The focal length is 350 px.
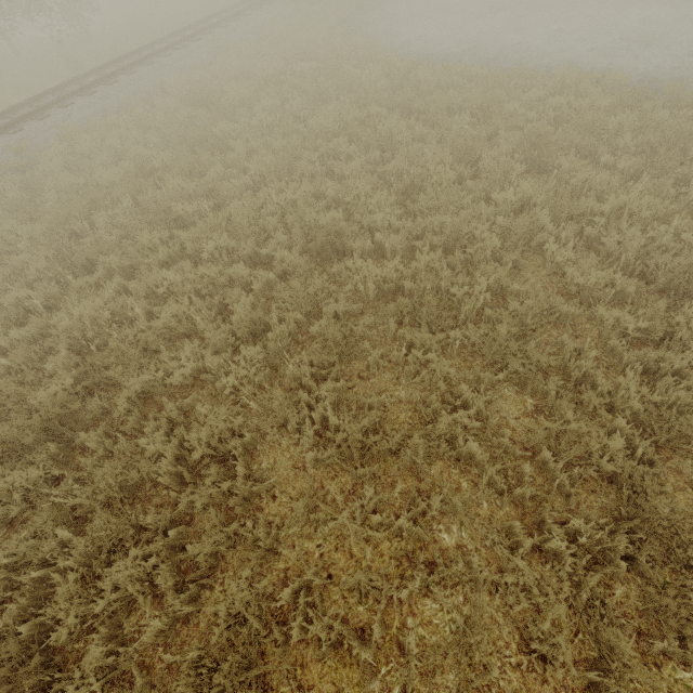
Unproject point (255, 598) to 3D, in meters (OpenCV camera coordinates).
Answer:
(-0.83, 2.28, 3.13)

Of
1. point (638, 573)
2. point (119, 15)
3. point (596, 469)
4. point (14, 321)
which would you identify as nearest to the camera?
point (638, 573)

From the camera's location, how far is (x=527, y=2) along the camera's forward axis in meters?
14.7

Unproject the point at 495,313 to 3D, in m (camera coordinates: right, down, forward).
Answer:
(1.97, -0.44, 4.59)

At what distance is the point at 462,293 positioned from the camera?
486 centimetres

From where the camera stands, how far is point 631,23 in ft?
37.9

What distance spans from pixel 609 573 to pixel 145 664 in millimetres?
4172

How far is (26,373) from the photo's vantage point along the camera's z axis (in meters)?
4.76

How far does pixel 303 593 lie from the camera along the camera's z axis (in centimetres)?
308

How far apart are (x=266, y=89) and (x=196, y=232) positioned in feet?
23.5

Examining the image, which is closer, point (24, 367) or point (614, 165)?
point (24, 367)

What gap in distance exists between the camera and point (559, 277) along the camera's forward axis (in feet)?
16.5

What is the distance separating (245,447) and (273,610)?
5.29ft

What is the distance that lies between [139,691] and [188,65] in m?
18.4

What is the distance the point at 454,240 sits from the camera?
5730 mm

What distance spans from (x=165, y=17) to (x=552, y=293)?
95.9 feet

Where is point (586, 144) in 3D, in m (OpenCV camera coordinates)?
(4.58, -3.86, 6.62)

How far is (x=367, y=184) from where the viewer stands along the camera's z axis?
22.9 ft

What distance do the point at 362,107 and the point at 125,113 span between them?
829 cm

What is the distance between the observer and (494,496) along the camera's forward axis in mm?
3408

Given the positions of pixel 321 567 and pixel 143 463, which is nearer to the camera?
pixel 321 567

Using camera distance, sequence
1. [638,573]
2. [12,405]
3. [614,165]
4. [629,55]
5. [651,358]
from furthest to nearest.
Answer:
[629,55] > [614,165] > [12,405] > [651,358] > [638,573]

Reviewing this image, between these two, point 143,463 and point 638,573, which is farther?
point 143,463
